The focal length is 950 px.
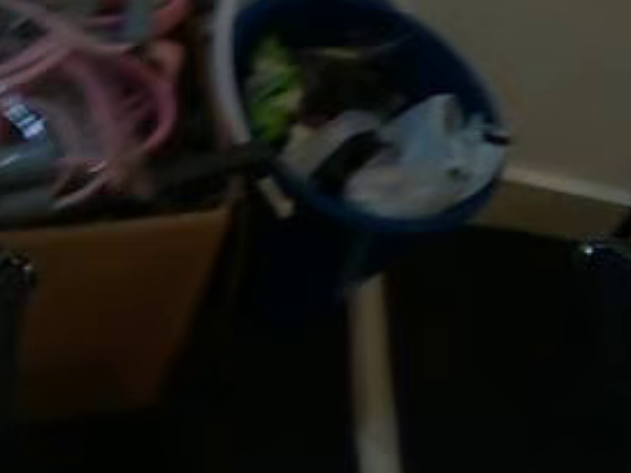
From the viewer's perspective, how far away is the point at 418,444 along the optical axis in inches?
41.42

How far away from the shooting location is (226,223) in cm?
77.9

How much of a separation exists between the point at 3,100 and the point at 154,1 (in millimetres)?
166

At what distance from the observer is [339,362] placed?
1.082m

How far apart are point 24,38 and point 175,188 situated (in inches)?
6.81

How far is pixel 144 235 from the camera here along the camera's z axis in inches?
29.39

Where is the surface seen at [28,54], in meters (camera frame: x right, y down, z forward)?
(-0.229, -0.146, 0.738)

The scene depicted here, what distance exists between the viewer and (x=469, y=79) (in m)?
0.997

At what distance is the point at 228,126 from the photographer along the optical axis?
82.5 cm

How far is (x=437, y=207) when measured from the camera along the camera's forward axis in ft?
2.953

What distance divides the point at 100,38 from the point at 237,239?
0.690 ft

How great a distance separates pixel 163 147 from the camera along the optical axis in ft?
2.637

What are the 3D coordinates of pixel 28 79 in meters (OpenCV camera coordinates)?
(-0.227, -0.125, 0.735)

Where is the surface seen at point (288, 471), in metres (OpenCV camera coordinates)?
(-0.028, 0.236, 0.986)

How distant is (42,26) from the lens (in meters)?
0.738

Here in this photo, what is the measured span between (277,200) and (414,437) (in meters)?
0.349

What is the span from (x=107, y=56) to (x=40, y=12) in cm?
6.8
